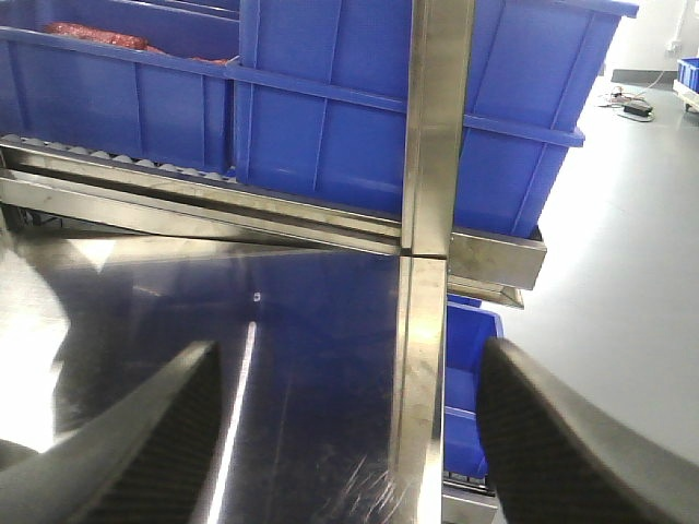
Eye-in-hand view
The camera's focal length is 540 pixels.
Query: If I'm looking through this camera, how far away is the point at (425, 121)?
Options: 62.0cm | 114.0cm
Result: 62.0cm
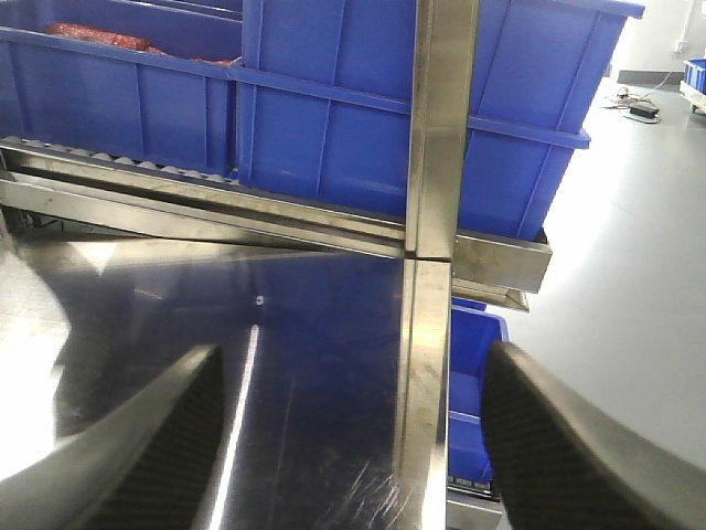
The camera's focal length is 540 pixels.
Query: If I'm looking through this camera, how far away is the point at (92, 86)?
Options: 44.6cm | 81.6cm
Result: 81.6cm
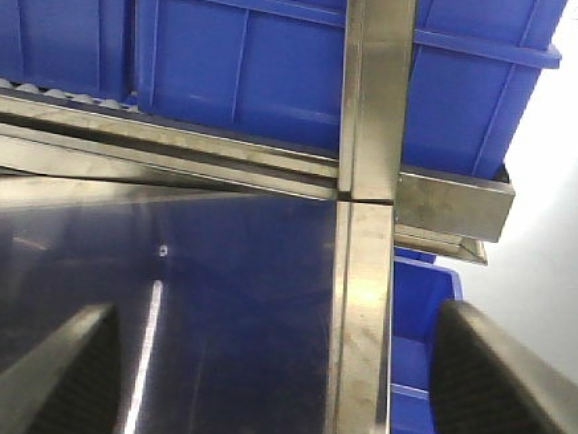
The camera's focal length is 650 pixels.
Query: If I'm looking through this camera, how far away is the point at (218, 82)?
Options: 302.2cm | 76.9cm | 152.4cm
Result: 76.9cm
